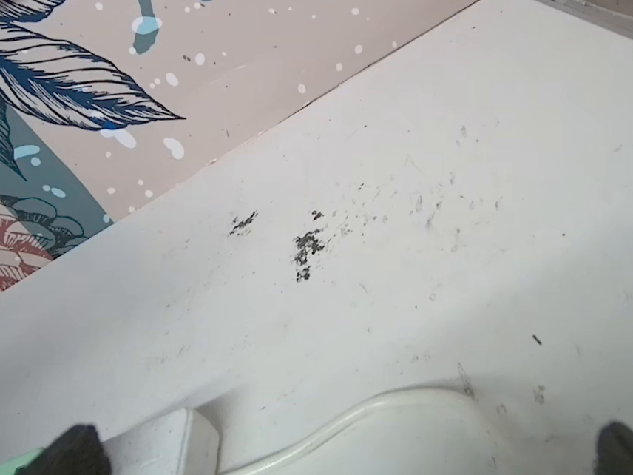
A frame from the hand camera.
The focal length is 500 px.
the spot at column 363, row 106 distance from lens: 47.4 centimetres
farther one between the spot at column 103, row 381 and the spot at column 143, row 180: The spot at column 143, row 180
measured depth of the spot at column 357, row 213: 37.2 centimetres
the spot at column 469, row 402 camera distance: 23.8 centimetres
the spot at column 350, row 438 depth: 26.0 centimetres
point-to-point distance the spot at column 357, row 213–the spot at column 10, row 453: 29.6 centimetres
